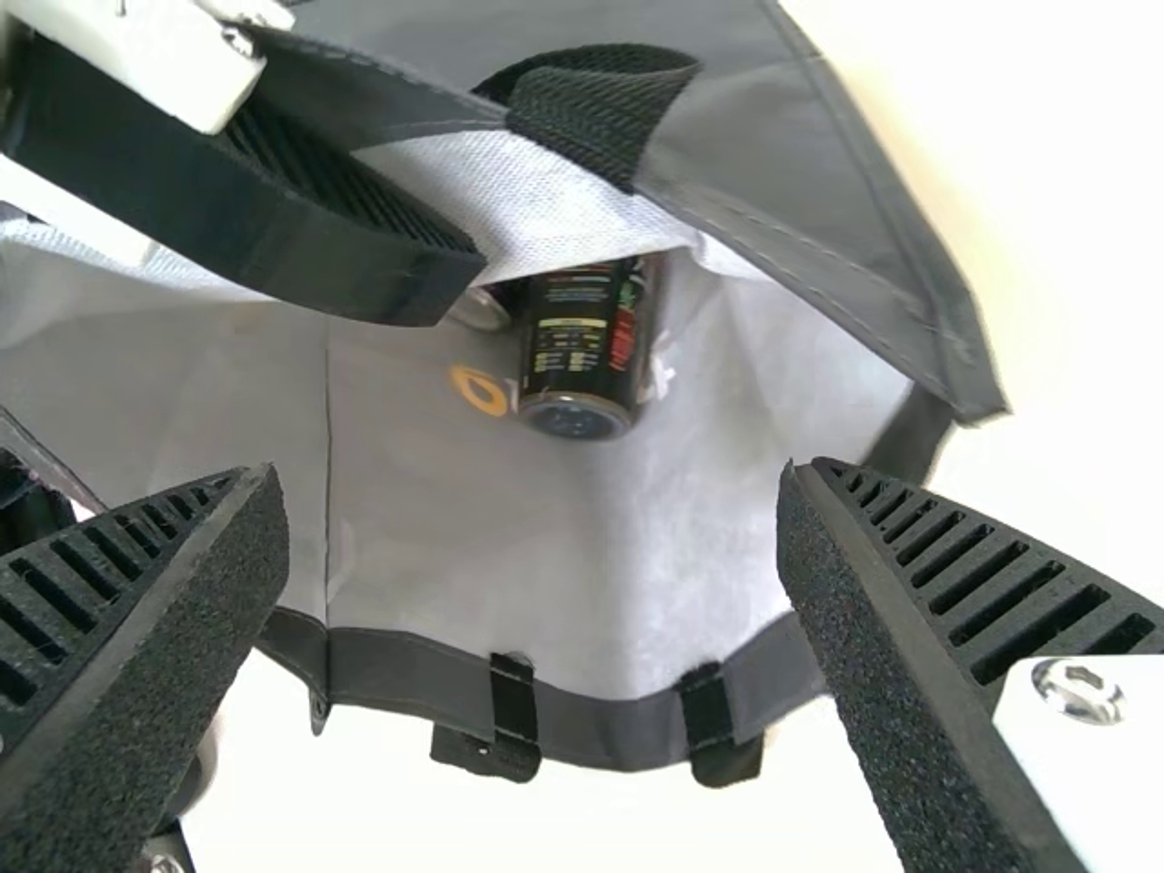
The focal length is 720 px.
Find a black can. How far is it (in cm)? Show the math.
Pixel: (592, 313)
Opposite edges: (524, 340), (648, 351)
Apparent size = √((648 - 524)² + (351 - 340)²) = 124 px
True size ≈ 6.5 cm
Depth = focal length · true size / apparent size = 720 · 6.5 / 124 = 37.7 cm
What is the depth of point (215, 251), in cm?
13.0
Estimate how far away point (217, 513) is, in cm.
9.7
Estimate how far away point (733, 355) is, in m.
0.328
